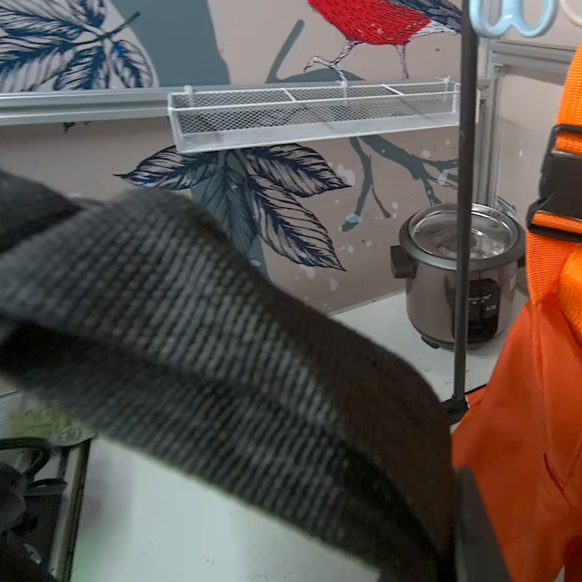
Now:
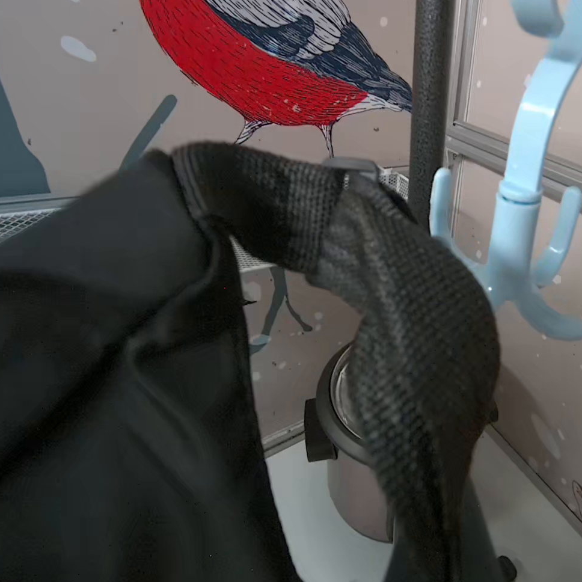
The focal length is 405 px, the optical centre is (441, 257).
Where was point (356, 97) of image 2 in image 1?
[422, 22]
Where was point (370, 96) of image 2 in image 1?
[432, 22]
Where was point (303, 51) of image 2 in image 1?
out of view
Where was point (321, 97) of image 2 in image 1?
[397, 22]
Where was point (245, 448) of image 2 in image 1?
moved
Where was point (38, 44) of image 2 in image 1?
out of view
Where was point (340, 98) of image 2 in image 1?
[410, 23]
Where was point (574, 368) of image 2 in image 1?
out of view
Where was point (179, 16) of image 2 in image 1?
out of view
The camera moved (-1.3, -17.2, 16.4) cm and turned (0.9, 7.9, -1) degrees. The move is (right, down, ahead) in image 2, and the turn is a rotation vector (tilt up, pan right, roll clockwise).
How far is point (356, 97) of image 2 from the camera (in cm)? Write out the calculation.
In image 1: (422, 22)
Lens distortion: small, but non-square pixels can throw off triangulation
Depth ≈ 52.5 cm
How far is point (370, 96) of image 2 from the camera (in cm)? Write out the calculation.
In image 1: (432, 22)
Lens distortion: small, but non-square pixels can throw off triangulation
Depth ≈ 53.6 cm
